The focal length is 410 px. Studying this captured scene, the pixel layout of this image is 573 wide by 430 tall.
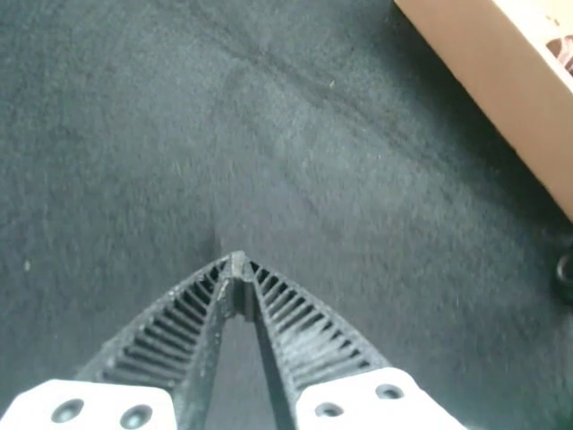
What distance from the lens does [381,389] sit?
0.077 metres

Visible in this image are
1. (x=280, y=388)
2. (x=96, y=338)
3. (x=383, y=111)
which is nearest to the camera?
(x=280, y=388)

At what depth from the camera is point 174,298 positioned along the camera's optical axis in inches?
4.02

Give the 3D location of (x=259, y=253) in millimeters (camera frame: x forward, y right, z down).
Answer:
(153, -7, 17)

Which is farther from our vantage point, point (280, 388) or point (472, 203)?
point (472, 203)

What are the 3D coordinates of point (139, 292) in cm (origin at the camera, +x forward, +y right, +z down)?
(14.2, -4.8, 2.9)

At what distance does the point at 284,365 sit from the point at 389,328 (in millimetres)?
86

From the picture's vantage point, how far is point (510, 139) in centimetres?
18.8

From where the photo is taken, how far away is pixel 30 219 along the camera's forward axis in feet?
0.462

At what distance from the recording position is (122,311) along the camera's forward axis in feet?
0.457

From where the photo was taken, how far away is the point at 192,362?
0.084 m

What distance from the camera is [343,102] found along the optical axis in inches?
7.02

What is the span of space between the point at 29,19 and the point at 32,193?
71 millimetres

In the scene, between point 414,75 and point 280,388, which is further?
point 414,75

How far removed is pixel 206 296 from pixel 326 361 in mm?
37

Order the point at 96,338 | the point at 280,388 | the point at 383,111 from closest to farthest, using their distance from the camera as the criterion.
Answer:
1. the point at 280,388
2. the point at 96,338
3. the point at 383,111

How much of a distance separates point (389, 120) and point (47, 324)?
0.508 feet

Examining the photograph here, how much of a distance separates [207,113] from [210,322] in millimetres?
94

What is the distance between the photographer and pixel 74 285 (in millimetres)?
138

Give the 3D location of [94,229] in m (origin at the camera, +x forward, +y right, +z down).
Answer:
(0.144, -0.064, 0.008)

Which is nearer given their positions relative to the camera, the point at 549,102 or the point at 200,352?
the point at 200,352

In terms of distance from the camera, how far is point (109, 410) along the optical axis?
68 millimetres

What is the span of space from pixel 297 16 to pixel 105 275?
137mm
